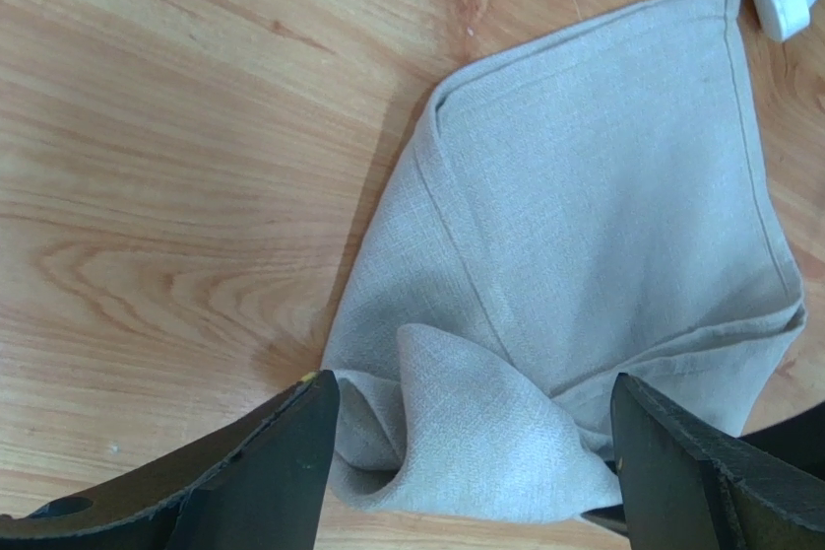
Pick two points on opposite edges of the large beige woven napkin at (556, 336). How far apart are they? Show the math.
Actual size ≈ 17.5 cm
Edge pixels: (496, 56), (593, 506)
Apparent size = √((593 - 496)² + (506 - 56)²) = 460 px
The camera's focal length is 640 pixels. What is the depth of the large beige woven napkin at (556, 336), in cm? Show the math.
Depth = focal length × actual size / apparent size = 640 × 17.5 / 460 = 24.3 cm
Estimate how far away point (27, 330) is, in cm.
16.4
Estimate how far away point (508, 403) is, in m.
0.211
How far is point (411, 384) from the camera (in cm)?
19.6
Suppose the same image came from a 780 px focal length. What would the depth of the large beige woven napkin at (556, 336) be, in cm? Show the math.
Depth = focal length × actual size / apparent size = 780 × 17.5 / 460 = 29.7 cm
